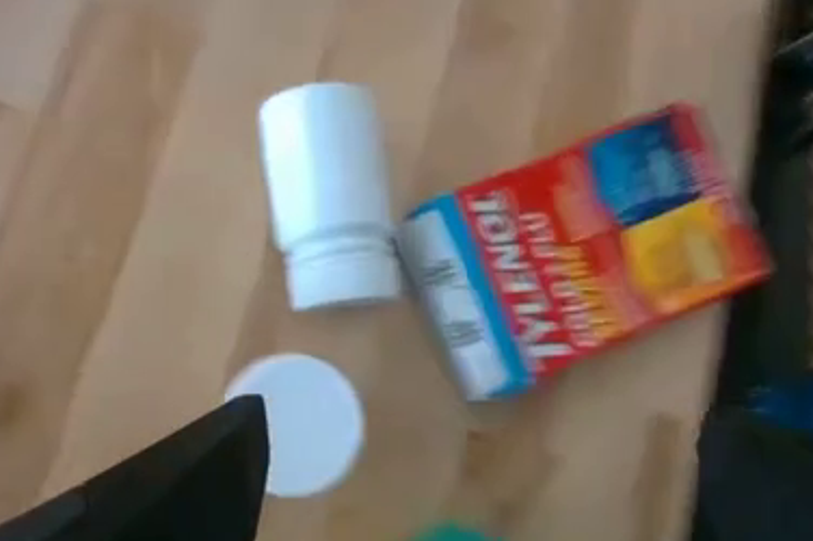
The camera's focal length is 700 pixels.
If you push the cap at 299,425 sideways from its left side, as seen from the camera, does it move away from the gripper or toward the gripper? toward the gripper
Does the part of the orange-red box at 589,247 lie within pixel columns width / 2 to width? yes
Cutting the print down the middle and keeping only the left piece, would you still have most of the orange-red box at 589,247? no
